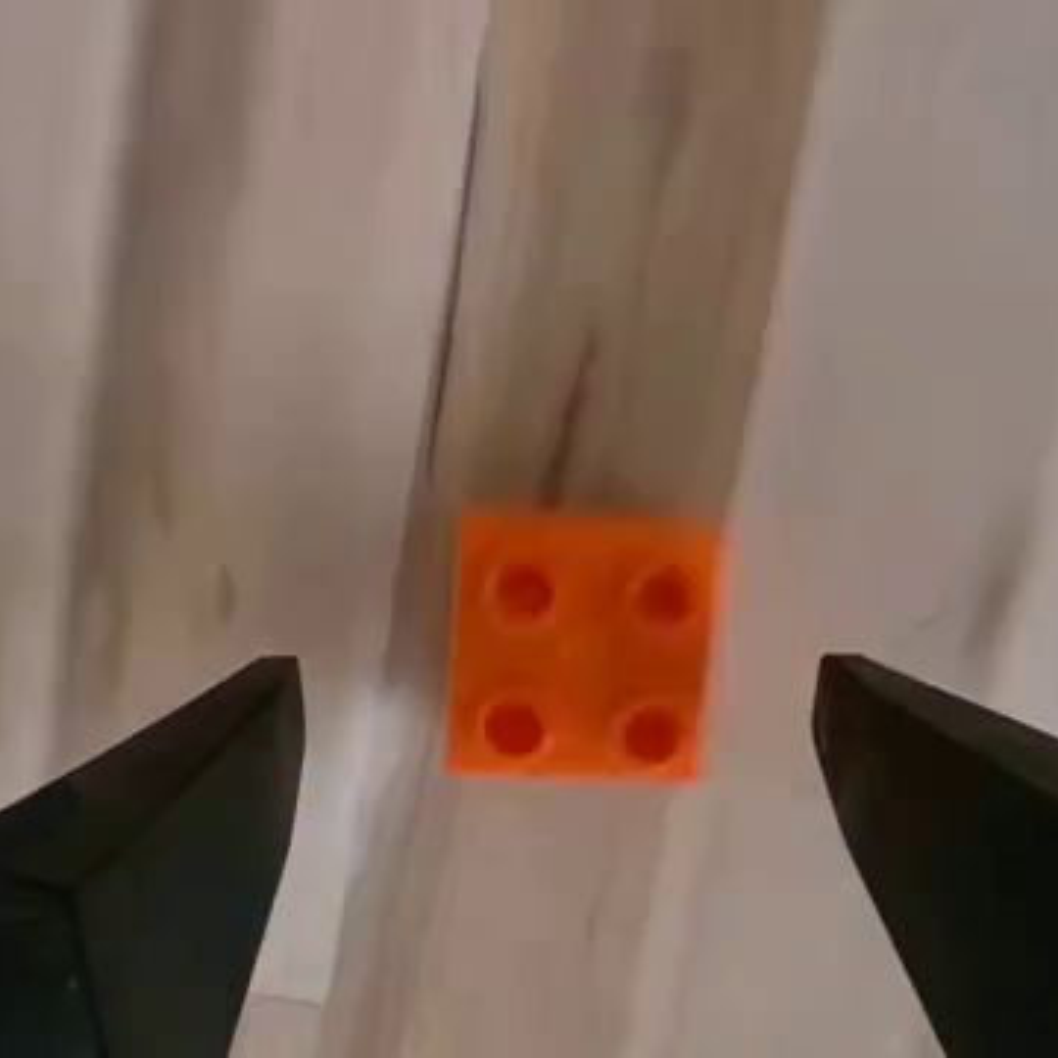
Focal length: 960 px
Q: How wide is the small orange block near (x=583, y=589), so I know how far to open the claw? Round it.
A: about 3 centimetres
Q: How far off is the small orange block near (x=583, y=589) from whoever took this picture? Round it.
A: about 11 centimetres
